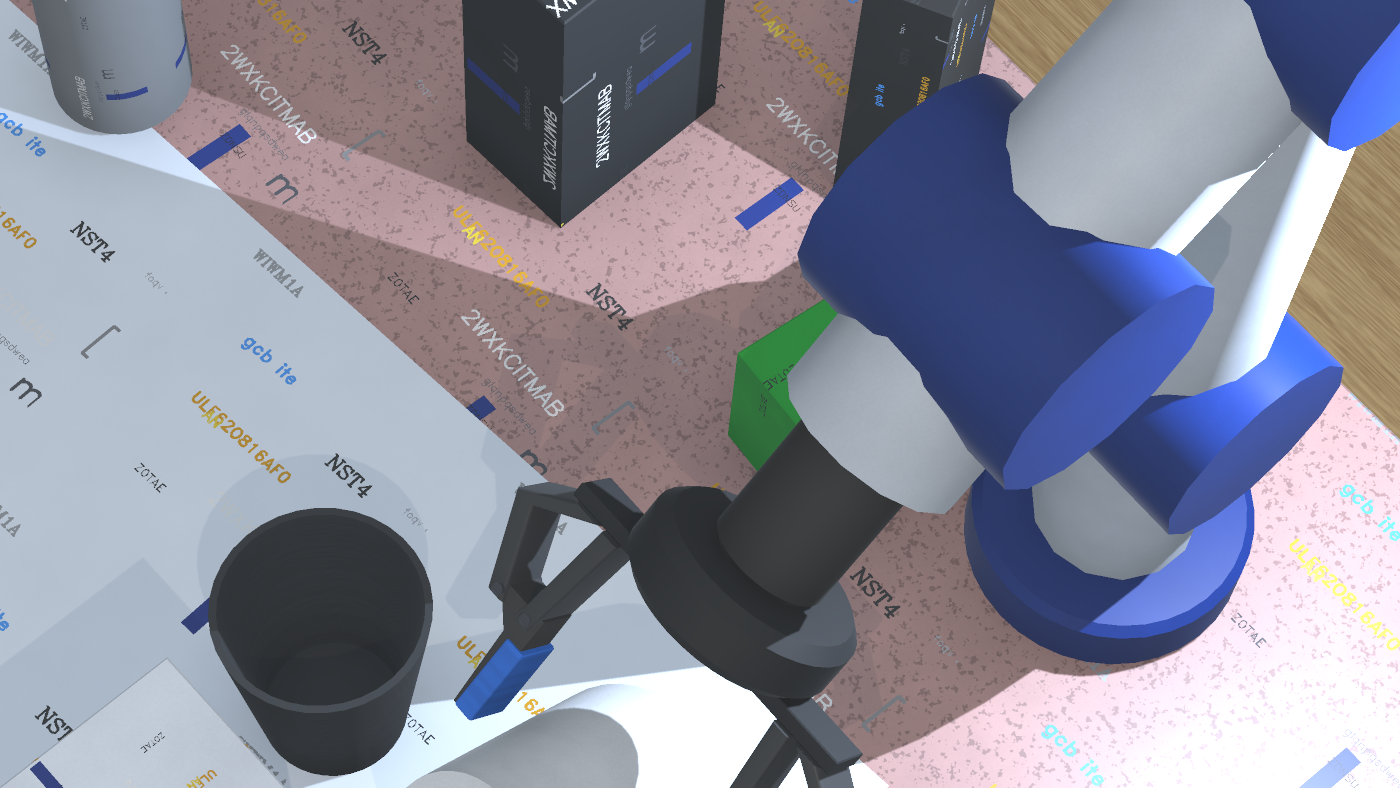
Where along the depth axis is the cup at (x=324, y=634), counting from the camera? Reply in plain English. Answer: Roughly 135 cm.
If I'm looking through this camera, how far away is the spot at (x=692, y=366)? Reply in plain English. Answer: 142 cm.
From the camera, how far is the spot at (x=143, y=59)? Reply in plain English. Answer: Around 141 cm.
Give me the direct distance from the spot at (x=1011, y=573) to the cup at (x=324, y=634). Reply in plain English. Answer: My estimate is 28 cm.
What's the distance to the spot at (x=888, y=62) from the camera position? Reply in plain English. Answer: 135 cm from the camera.
